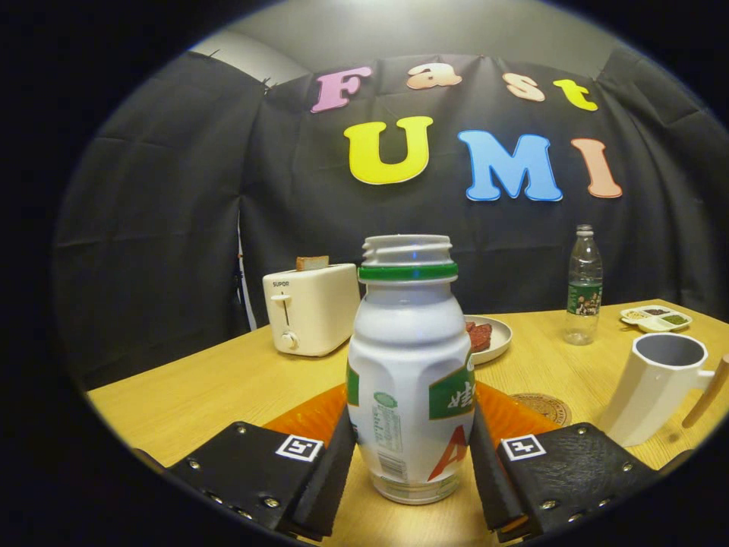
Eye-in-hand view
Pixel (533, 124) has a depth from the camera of 22.1 inches.
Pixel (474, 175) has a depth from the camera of 25.3 inches.
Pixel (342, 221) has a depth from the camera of 29.7 inches.
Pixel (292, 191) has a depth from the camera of 30.9 inches.
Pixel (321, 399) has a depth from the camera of 4.3 inches.
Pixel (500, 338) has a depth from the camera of 12.4 inches.
